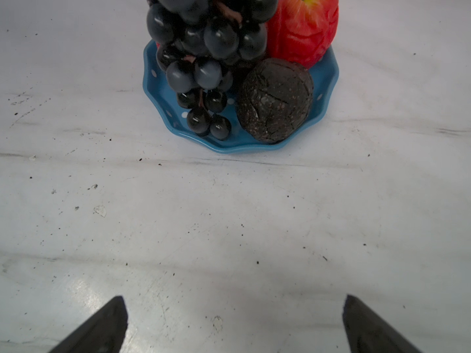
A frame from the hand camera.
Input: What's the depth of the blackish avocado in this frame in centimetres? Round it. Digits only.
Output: 16
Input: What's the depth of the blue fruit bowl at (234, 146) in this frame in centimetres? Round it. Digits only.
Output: 20
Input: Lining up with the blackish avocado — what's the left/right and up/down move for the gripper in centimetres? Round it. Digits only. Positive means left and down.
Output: (-3, -7)
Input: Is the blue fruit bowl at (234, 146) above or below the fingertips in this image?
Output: above
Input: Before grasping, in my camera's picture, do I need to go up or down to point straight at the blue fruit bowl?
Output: up
